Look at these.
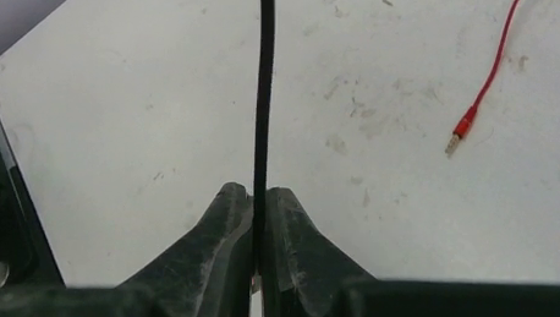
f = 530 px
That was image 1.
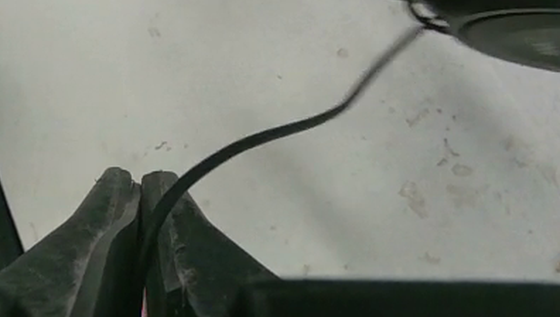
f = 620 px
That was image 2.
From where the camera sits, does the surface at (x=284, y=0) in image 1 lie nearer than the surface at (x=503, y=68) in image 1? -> No.
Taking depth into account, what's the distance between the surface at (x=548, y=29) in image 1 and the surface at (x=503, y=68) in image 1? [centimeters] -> Best guess: 4.2 centimetres.
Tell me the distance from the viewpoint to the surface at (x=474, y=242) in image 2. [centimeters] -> Maybe 37.4 centimetres.
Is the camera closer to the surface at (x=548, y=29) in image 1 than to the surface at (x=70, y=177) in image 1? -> Yes.
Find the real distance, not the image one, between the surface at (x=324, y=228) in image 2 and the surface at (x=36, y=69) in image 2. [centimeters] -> I get 22.4 centimetres.
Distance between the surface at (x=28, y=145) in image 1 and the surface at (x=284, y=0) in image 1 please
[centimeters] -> 29.9 centimetres
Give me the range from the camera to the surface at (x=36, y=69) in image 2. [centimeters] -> 41.1 centimetres or so.
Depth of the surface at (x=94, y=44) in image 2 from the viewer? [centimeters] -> I'd estimate 41.6 centimetres.
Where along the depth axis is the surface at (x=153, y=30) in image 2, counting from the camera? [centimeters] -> 41.8 centimetres.
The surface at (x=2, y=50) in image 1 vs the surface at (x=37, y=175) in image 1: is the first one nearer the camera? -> No.
